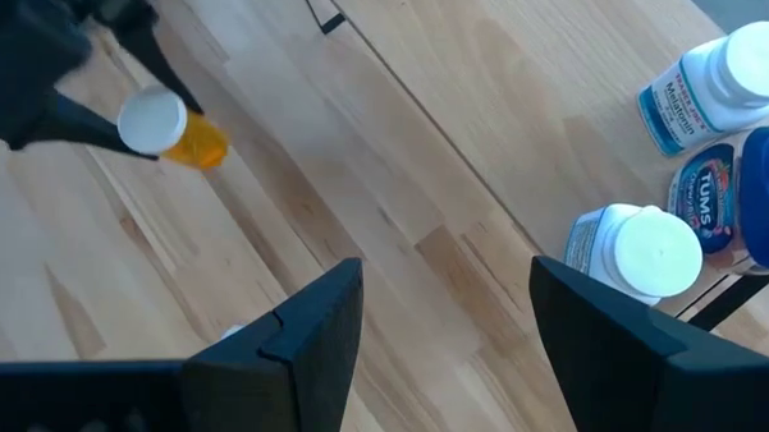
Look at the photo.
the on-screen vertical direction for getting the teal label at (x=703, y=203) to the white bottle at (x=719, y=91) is up
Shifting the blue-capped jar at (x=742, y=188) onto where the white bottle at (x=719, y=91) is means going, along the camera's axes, 0.004 meters to the left, 0.050 meters up and 0.010 meters forward.
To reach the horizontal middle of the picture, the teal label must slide left.
